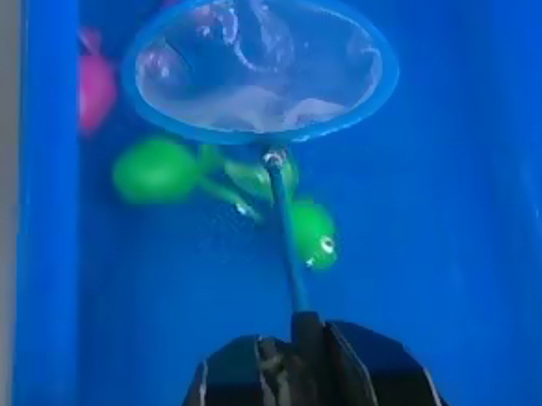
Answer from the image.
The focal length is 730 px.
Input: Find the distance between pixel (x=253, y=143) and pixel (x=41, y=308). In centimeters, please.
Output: 7.9 centimeters
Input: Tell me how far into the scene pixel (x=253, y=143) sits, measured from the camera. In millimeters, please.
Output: 184 millimeters
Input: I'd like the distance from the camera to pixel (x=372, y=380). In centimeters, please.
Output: 7.0 centimeters
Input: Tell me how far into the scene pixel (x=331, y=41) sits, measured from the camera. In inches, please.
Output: 7.8 inches
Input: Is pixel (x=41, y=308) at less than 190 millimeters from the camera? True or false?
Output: true
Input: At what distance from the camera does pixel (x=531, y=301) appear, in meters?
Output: 0.234 meters
